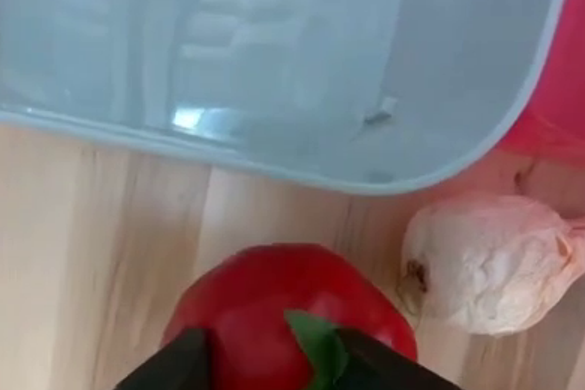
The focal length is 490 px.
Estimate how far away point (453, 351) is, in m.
0.160
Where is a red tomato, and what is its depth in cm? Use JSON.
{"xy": [278, 278], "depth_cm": 10.7}
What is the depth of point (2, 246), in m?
0.163
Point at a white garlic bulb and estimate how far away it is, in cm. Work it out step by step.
Pixel: (495, 257)
Edge pixels: (506, 332), (514, 196)
Span in the image = sqrt((514 - 506)^2 + (332 - 196)^2) = 136 px
Actual span: about 3.5 cm
Depth = focal length * actual span / span in the image = 490 * 3.5 / 136 = 12.6 cm
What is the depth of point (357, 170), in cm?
7.9
